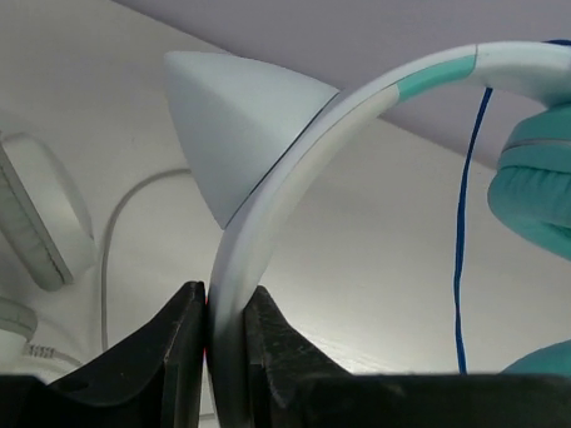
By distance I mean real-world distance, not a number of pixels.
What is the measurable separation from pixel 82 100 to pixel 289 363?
0.40m

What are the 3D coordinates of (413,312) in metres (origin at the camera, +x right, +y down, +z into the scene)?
(0.115, 0.089, 0.450)

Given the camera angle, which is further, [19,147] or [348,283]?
[348,283]

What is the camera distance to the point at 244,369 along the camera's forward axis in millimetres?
121

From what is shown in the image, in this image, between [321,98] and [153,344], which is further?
[321,98]

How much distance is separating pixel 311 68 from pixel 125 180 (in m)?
0.21

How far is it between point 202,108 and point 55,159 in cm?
23.3

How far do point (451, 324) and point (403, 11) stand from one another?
10.85 inches

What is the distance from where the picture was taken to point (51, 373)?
337mm

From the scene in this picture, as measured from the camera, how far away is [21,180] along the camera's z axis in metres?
0.29

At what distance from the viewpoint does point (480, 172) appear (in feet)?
1.76

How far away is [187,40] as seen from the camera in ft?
1.58

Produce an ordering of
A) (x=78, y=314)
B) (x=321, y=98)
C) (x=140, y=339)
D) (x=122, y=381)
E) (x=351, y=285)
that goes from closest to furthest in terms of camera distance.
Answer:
(x=122, y=381), (x=140, y=339), (x=321, y=98), (x=78, y=314), (x=351, y=285)

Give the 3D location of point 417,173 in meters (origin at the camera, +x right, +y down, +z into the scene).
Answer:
(0.132, -0.040, 0.509)

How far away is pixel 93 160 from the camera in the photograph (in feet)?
1.33

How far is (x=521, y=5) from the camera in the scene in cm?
38.8

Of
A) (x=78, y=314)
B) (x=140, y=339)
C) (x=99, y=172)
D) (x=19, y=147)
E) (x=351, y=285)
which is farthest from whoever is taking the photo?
(x=351, y=285)

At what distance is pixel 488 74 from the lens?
5.34 inches

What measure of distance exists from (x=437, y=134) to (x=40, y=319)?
0.42 metres

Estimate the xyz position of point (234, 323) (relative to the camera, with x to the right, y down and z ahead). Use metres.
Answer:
(-0.013, 0.028, 0.122)

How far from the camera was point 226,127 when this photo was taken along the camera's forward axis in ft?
0.42

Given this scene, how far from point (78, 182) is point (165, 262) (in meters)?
0.10

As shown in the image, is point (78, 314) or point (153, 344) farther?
point (78, 314)
